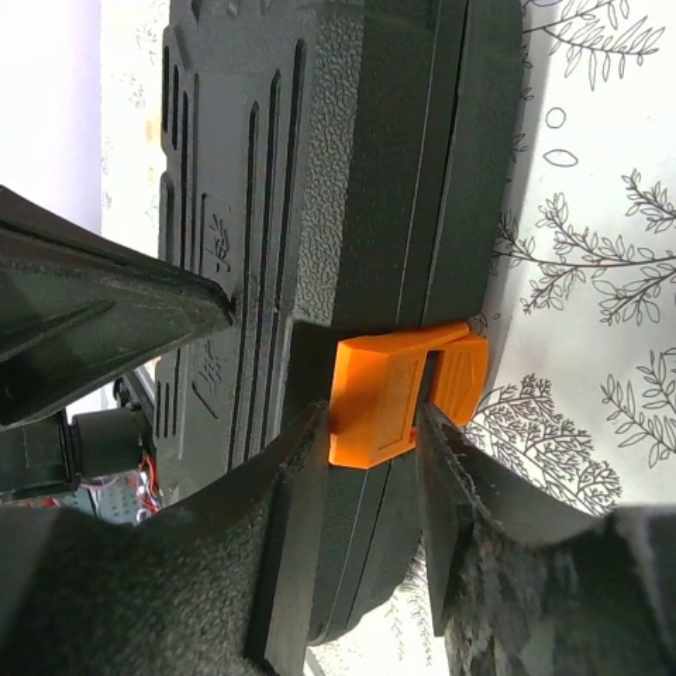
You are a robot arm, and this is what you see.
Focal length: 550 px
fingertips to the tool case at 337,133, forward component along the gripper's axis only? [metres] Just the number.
0.038
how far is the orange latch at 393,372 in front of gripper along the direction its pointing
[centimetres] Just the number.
0.6
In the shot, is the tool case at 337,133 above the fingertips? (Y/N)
Y
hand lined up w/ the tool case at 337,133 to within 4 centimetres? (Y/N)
N
